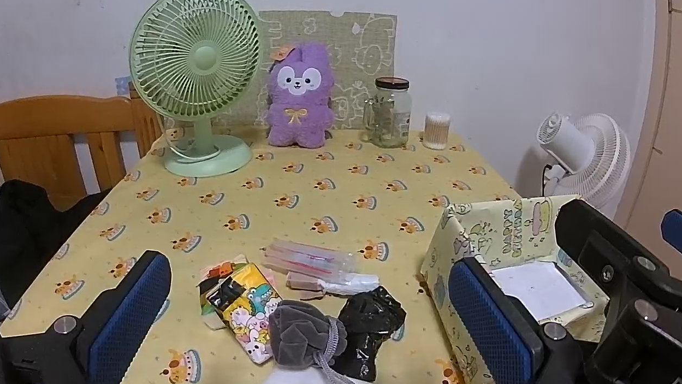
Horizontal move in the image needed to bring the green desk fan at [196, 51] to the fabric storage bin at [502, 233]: right.
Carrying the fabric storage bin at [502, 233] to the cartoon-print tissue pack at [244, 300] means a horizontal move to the left in the frame.
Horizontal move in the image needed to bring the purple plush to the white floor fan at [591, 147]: right.
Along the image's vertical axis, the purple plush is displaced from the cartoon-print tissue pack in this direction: up.
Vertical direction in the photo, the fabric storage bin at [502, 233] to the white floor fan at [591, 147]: up.
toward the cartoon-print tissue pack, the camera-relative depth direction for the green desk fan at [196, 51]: closer
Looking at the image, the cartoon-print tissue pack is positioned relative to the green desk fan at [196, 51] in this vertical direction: down.
